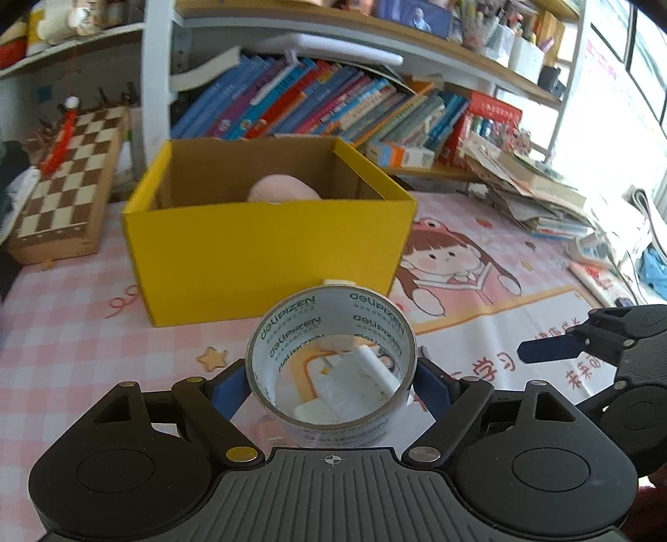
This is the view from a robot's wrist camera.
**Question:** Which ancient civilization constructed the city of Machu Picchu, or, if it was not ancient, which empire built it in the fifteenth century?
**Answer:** Machu Picchu was built by the Inca Empire in the fifteenth century.

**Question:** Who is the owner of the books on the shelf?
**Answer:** Cannot be determined from the photo.

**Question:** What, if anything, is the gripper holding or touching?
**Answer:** The gripper is holding a roll of tape between its two fingers.

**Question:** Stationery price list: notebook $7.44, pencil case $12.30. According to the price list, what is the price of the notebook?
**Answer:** $7.44

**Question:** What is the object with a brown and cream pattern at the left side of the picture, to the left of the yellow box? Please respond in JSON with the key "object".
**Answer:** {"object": "checkered game board"}

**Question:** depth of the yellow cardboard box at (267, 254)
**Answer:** 23.8 cm.

